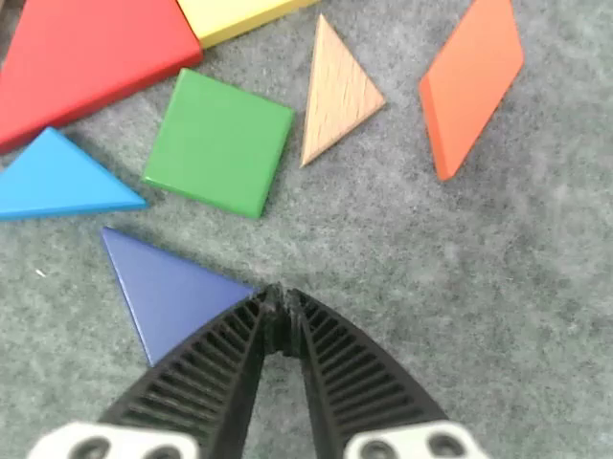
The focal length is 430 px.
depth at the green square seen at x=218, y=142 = 12.7 cm
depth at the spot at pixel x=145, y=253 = 12.2 cm
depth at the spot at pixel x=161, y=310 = 12.2 cm
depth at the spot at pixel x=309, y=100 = 13.5 cm
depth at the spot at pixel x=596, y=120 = 15.8 cm
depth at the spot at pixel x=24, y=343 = 12.4 cm
